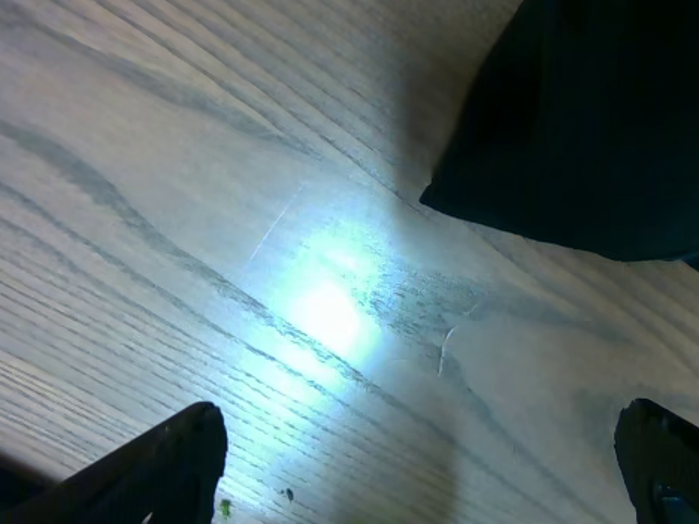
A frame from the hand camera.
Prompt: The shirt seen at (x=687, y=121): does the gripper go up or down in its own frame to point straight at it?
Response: Up.

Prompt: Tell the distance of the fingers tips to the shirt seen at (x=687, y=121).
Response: Approximately 152 millimeters.

